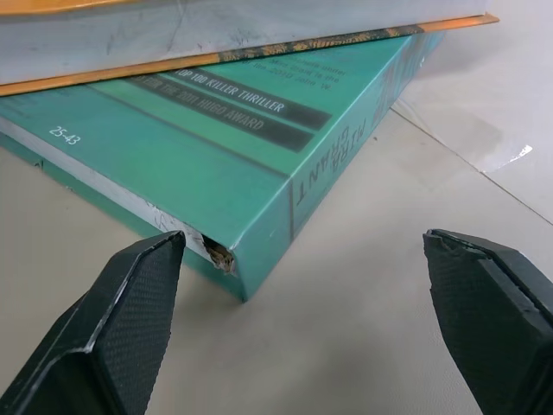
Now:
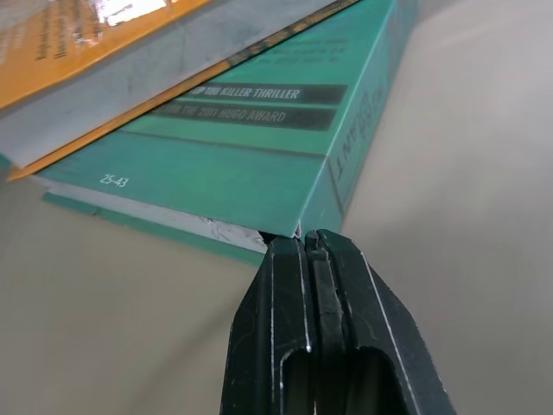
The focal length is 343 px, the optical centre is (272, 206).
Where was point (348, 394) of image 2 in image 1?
on the gripper
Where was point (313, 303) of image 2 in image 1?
on the gripper
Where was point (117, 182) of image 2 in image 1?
moved
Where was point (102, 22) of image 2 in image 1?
out of view
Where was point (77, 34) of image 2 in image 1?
out of view
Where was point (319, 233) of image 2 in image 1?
on the gripper
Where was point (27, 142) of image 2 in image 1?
out of view
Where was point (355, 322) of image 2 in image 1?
on the gripper
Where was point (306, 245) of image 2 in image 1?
on the gripper
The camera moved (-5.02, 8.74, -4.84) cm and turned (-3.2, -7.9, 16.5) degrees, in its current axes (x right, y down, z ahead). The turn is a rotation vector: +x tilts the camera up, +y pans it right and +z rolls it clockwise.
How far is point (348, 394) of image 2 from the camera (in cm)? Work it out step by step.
Match in image 1: it moves with the camera, so can't triangulate
Depth ≈ 5.9 cm
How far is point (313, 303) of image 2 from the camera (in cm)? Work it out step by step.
Match in image 1: it moves with the camera, so can't triangulate
Depth ≈ 6.4 cm
